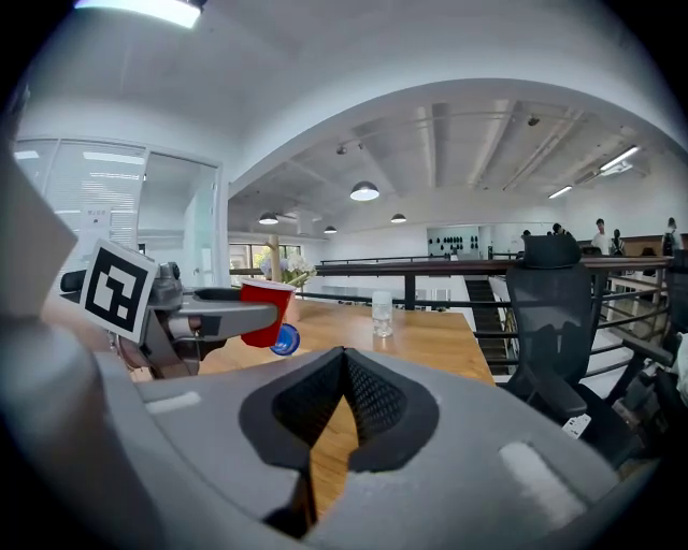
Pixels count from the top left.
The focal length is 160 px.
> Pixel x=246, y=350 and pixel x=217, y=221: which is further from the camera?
Pixel x=217, y=221
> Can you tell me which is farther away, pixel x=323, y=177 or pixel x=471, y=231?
Pixel x=471, y=231
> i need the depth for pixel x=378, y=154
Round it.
11 ft
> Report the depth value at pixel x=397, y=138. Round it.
9 ft
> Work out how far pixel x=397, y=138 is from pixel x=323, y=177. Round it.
7 ft
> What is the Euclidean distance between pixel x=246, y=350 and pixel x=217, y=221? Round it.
6 ft
